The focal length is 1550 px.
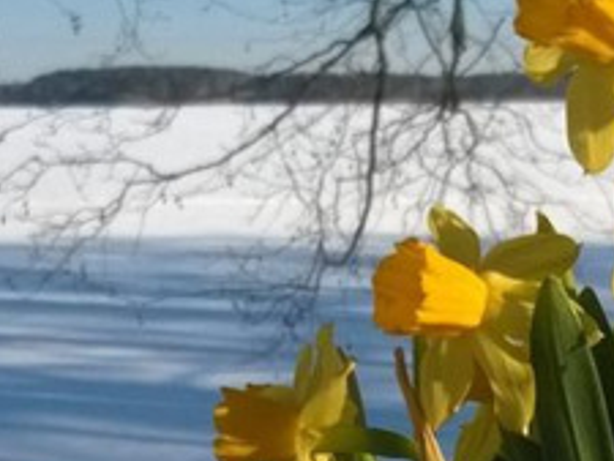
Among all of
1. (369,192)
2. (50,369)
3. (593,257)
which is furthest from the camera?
(593,257)

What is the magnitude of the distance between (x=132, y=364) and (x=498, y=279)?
337 centimetres

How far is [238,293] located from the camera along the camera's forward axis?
2.43m

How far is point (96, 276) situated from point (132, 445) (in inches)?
96.1

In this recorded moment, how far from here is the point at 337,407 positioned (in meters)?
0.53

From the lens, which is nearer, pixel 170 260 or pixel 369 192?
pixel 369 192

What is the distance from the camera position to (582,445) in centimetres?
50

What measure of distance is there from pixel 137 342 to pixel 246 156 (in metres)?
1.79

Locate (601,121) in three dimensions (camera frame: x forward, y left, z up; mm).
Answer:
(516, -98, 36)

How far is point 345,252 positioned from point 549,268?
2.02m

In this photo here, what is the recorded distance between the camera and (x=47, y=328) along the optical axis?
4412 millimetres

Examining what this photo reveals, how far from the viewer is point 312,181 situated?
2.49 meters

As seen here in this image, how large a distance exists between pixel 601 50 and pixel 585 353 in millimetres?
98

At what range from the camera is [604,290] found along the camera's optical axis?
16.1 feet

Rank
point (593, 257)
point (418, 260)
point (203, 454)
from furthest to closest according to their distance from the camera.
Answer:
point (593, 257)
point (203, 454)
point (418, 260)

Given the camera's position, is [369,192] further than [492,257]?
Yes

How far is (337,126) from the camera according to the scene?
246 cm

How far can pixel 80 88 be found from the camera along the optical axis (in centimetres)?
225

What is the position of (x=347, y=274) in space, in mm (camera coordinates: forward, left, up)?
(2663, -70, -75)

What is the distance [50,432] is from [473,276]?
2678 millimetres

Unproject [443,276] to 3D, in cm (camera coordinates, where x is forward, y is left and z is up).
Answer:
(49, -4, -1)

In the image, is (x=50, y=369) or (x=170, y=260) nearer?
(x=50, y=369)

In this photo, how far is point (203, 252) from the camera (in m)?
6.13
